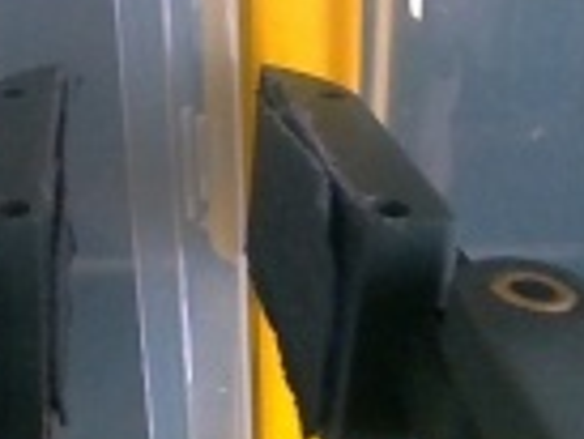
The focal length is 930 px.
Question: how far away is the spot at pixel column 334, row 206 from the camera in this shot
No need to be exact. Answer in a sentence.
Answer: The camera is 0.08 meters from the spot at pixel column 334, row 206.

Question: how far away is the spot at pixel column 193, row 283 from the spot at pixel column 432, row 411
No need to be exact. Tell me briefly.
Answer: About 0.03 meters, straight-line.

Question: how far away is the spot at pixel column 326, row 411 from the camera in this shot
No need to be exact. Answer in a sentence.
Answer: Its depth is about 0.09 meters.

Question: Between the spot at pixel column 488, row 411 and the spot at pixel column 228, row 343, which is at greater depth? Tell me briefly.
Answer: The spot at pixel column 228, row 343.

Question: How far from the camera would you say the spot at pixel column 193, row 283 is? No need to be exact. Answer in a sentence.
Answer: That's 0.10 meters.

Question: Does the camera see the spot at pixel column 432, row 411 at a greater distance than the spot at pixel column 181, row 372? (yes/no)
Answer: no

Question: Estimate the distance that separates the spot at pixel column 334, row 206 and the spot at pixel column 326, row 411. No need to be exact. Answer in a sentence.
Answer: It's about 0.02 meters.

